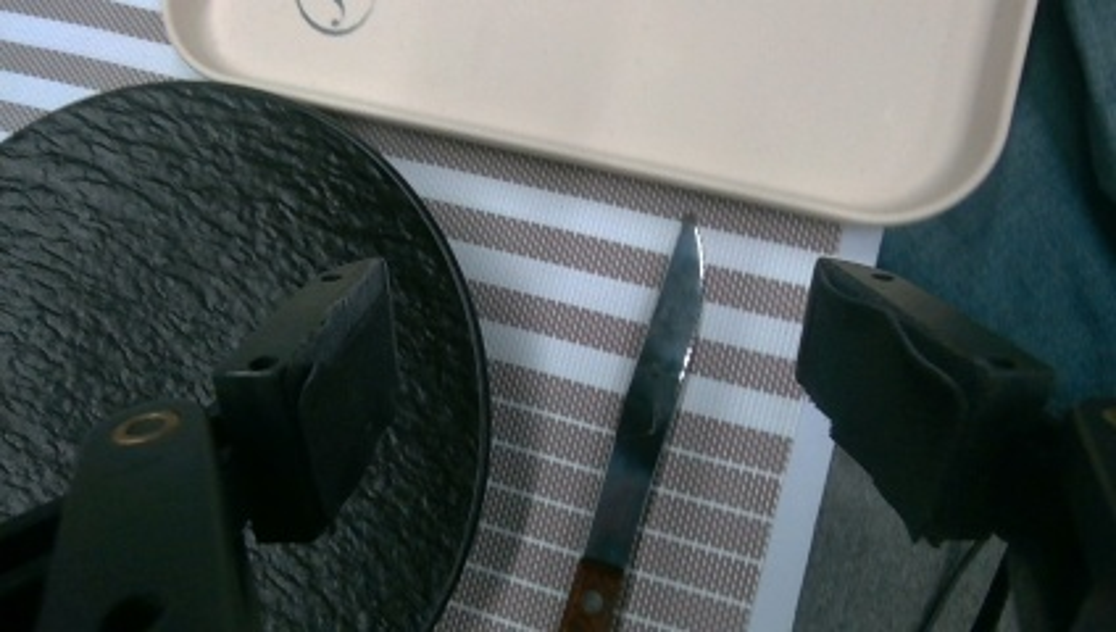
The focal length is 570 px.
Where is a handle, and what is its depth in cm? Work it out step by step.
Pixel: (598, 580)
Endpoints: (569, 593), (614, 605)
Span in pixels = √((614 - 569)² + (605 - 593)²) = 47 px
Actual span ≈ 1.4 cm
Distance = focal length × actual span / span in pixels = 570 × 1.4 / 47 = 17.0 cm
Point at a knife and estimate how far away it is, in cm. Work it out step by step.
Pixel: (648, 412)
Endpoints: (620, 421), (663, 434)
Span in pixels = √((663 - 620)² + (434 - 421)²) = 45 px
Actual span ≈ 1.3 cm
Distance = focal length × actual span / span in pixels = 570 × 1.3 / 45 = 16.5 cm
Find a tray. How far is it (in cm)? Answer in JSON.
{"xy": [819, 109], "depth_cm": 17.2}
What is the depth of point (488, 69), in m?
0.187
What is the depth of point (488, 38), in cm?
18.8
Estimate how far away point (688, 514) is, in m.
0.169
